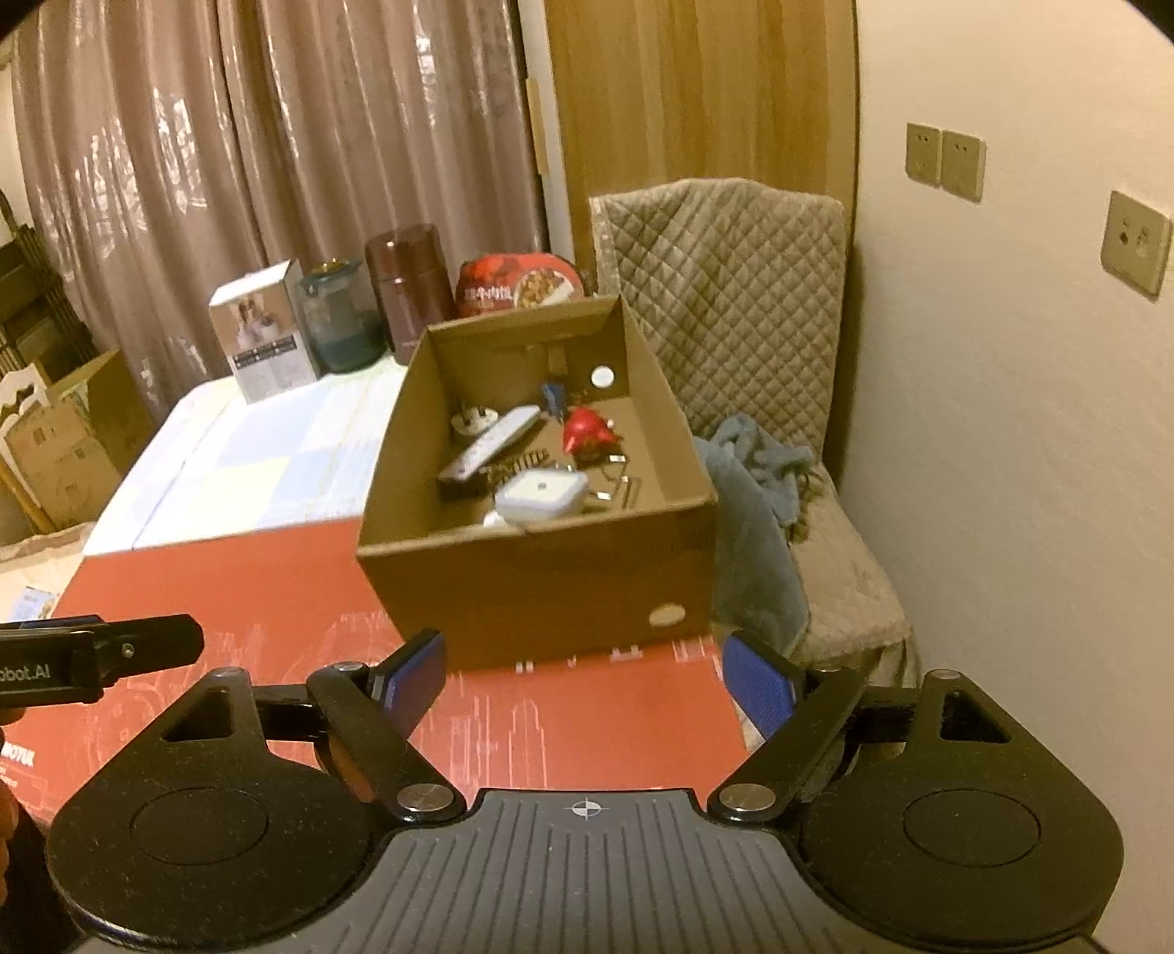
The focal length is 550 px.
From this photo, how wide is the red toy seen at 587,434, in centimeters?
roughly 5.0 cm
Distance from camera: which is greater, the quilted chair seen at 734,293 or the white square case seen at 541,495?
It would be the quilted chair.
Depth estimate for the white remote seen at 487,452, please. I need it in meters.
The depth is 0.544 m.
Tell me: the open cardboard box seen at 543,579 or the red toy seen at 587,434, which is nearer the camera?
That's the open cardboard box.
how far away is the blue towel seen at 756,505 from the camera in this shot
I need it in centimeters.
Close to 76.7 cm.
